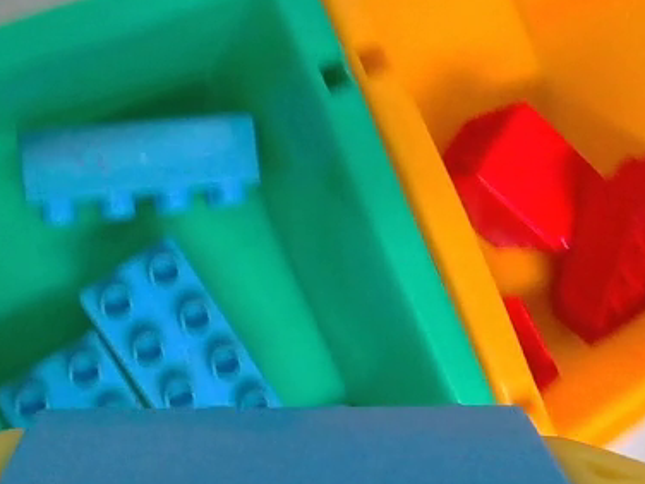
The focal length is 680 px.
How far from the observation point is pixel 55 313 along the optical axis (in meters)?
0.201

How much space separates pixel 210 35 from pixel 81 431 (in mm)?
116

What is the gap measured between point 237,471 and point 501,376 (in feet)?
0.342

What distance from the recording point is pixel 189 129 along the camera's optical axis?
0.184 meters

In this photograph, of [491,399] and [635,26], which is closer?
[491,399]

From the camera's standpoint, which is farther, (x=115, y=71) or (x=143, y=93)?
(x=143, y=93)

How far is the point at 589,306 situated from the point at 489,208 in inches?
2.06

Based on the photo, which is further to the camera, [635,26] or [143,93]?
[635,26]

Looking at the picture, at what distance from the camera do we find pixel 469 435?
8.0 cm

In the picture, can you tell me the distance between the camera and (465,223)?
0.525 feet

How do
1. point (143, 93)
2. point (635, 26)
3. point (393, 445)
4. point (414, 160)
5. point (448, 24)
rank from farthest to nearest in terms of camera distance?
1. point (448, 24)
2. point (635, 26)
3. point (143, 93)
4. point (414, 160)
5. point (393, 445)

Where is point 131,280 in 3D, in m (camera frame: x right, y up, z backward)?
(-0.055, -0.011, -0.190)

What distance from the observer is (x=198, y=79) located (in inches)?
7.99

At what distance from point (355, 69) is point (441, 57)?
0.104 meters

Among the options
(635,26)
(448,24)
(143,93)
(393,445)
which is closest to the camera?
(393,445)

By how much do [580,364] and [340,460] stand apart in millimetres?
188

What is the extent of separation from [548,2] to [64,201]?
0.587 feet

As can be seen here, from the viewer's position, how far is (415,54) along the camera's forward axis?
242 mm

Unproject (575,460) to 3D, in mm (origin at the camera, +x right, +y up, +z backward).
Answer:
(31, -27, -85)

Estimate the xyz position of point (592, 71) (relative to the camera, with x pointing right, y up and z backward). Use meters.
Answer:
(0.093, 0.059, -0.238)

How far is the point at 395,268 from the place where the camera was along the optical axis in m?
0.156

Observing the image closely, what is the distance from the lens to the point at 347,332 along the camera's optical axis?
20.5 centimetres

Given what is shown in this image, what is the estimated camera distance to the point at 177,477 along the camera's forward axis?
70 mm
